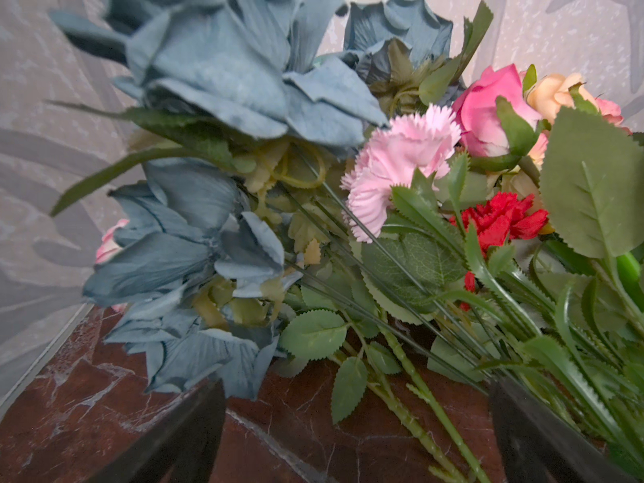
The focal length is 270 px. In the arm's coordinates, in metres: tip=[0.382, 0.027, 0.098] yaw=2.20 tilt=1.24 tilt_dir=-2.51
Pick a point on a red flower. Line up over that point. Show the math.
Red flower: at (500, 218)
Spot straight below the gripper: (360, 443)
Gap right in the picture ~ 0.072 m
Gap up in the picture ~ 0.072 m
Picture right, in the arm's axes = (cos(yaw), sin(yaw)) = (cos(2.20), sin(2.20)) = (-0.589, 0.808)
Picture up, in the arm's axes = (-sin(yaw), cos(yaw)) = (-0.808, -0.589)
Move = gap right * picture right + gap up * picture up = 0.072 * (-0.589, 0.808) + 0.072 * (-0.808, -0.589) = (-0.101, 0.016) m
Target = tip + move = (0.382, 0.027) + (-0.101, 0.016) = (0.281, 0.043) m
Length of the move = sqrt((-0.101)**2 + 0.016**2) = 0.102 m
Lined up to begin with (within 0.02 m)? 0.102 >= 0.02, so no
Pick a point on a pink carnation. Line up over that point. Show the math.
Pink carnation: at (405, 148)
Spot straight below the gripper: (360, 443)
Gap right in the picture ~ 0.022 m
Gap up in the picture ~ 0.078 m
Picture right, in the arm's axes = (cos(yaw), sin(yaw)) = (cos(2.20), sin(2.20)) = (-0.589, 0.808)
Picture up, in the arm's axes = (-sin(yaw), cos(yaw)) = (-0.808, -0.589)
Move = gap right * picture right + gap up * picture up = 0.022 * (-0.589, 0.808) + 0.078 * (-0.808, -0.589) = (-0.076, -0.028) m
Target = tip + move = (0.382, 0.027) + (-0.076, -0.028) = (0.306, -0.001) m
Length of the move = sqrt((-0.076)**2 + (-0.028)**2) = 0.081 m
Lined up to begin with (within 0.02 m)? 0.081 >= 0.02, so no
